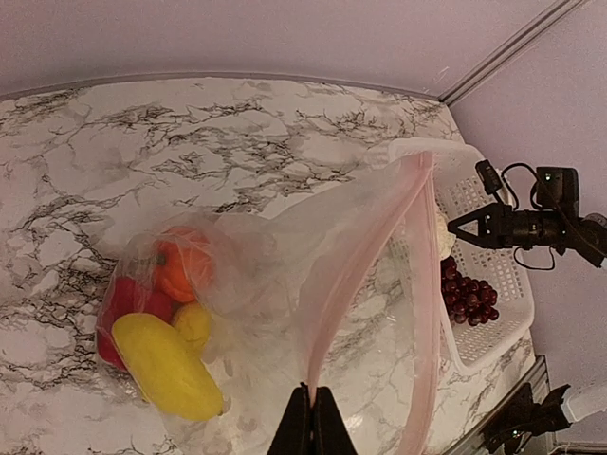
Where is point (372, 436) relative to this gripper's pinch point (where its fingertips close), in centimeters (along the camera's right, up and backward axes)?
(8.8, -23.3, -29.1)

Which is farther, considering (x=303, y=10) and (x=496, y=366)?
(x=496, y=366)

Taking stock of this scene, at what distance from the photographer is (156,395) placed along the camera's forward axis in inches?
8.77

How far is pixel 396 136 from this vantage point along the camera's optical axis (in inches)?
23.64

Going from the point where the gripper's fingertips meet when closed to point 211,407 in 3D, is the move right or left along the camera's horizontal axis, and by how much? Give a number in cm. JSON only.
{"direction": "left", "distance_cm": 8.7}

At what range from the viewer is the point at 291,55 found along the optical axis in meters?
0.50

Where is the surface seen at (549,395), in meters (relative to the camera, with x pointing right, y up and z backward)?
(0.464, -0.313, -0.443)

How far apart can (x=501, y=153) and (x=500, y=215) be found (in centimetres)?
37.4

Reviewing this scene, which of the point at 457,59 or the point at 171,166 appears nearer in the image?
the point at 171,166

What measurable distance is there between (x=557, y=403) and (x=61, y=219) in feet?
2.65

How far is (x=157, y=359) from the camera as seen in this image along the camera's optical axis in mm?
227

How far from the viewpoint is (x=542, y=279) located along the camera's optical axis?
0.62 metres

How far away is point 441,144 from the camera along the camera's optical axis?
485 millimetres

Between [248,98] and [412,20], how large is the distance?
0.33 meters

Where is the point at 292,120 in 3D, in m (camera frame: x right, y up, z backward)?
(-0.027, 0.183, -0.498)

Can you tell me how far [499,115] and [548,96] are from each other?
141 millimetres

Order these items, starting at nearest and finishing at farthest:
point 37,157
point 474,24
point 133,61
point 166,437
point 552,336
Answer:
point 166,437 → point 37,157 → point 133,61 → point 474,24 → point 552,336

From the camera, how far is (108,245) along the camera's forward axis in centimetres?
32.4

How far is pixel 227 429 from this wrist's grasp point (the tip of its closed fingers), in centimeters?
28.6

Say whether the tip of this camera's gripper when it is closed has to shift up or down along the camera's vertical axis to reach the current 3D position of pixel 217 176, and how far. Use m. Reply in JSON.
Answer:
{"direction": "up", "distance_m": 0.129}

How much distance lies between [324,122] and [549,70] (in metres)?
0.54

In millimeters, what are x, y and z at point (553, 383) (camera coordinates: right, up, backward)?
(625, -384, -593)

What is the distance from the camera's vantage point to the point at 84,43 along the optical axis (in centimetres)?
31.6

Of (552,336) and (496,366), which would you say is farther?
(552,336)

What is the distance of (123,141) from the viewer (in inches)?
14.46

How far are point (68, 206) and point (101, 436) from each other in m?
0.27

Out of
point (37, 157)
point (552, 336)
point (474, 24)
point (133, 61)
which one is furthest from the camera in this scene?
point (552, 336)
